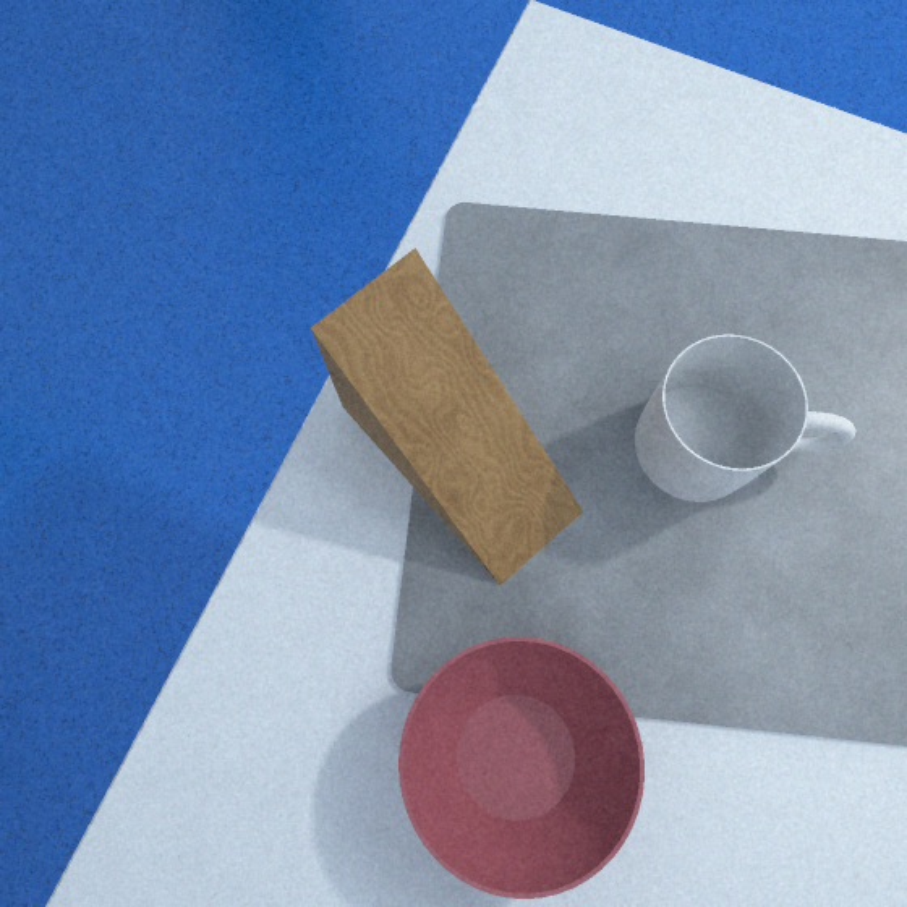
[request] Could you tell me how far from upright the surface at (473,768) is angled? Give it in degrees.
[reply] 90 deg
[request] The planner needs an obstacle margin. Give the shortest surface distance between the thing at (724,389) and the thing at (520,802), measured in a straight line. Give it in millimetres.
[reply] 126 millimeters
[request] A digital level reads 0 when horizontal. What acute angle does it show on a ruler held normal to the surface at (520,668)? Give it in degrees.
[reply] 39 deg
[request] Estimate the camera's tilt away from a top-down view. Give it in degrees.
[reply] 16 deg
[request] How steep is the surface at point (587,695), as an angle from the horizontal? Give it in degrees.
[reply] 54 deg
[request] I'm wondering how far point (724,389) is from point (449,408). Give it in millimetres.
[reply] 198 millimeters
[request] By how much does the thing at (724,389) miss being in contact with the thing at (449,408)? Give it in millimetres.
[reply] 50 millimeters
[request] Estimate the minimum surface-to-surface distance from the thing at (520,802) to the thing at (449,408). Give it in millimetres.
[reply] 54 millimeters
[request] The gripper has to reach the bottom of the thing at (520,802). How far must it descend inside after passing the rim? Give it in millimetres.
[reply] 43 millimeters
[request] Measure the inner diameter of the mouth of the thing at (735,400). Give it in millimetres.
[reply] 81 millimeters
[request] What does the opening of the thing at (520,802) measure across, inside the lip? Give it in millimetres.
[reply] 130 millimeters
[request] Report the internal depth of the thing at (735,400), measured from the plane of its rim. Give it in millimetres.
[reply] 81 millimeters
